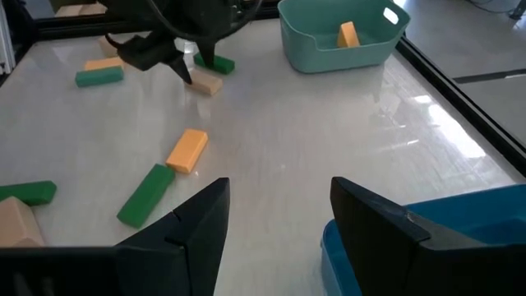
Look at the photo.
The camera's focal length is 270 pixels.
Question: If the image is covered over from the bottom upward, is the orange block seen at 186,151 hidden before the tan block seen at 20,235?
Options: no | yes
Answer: no

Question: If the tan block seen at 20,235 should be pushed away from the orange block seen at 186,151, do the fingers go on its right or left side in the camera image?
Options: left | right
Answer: right

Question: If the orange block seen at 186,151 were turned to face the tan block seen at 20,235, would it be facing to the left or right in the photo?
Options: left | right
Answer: left

